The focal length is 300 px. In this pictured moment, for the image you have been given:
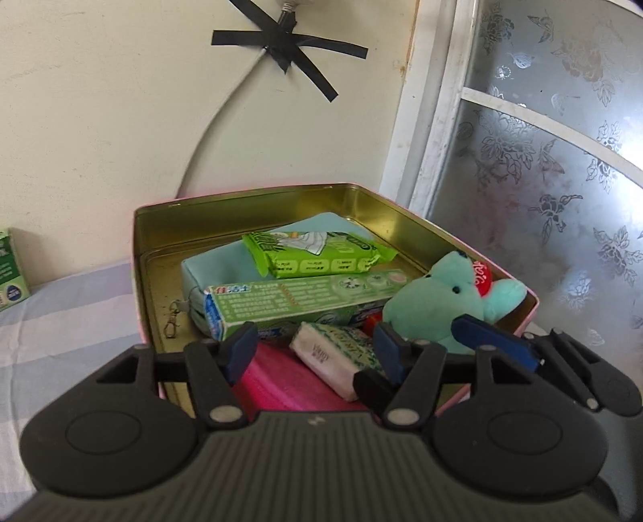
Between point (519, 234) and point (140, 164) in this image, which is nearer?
point (140, 164)

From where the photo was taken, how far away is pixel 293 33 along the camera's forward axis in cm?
28.3

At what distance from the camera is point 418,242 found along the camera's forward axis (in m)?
0.34

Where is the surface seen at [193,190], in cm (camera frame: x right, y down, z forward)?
(-14.0, -8.0, 32.4)

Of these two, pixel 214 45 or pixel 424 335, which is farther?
pixel 214 45

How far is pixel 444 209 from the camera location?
0.50 m

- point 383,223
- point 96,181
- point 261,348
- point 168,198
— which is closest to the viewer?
point 261,348

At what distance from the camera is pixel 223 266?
0.25 m

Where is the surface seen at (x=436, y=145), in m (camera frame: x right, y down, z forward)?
(0.210, -0.195, 0.461)

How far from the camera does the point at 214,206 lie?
320 millimetres

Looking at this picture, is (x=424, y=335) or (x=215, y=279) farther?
(x=215, y=279)

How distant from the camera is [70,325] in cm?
20.0

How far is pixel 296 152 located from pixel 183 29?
22.2 cm

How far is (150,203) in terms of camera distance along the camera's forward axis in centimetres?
29.5

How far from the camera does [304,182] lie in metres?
0.42

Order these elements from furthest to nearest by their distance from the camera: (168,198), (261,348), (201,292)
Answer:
(168,198), (201,292), (261,348)

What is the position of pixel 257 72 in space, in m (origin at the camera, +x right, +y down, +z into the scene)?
(-0.065, -0.213, 0.289)

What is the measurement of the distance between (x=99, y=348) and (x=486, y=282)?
31.8 cm

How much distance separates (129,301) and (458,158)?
0.52m

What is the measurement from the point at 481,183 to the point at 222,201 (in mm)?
398

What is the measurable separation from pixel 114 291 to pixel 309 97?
1.066 ft

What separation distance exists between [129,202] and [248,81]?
0.19m

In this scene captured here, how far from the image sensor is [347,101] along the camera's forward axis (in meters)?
0.39
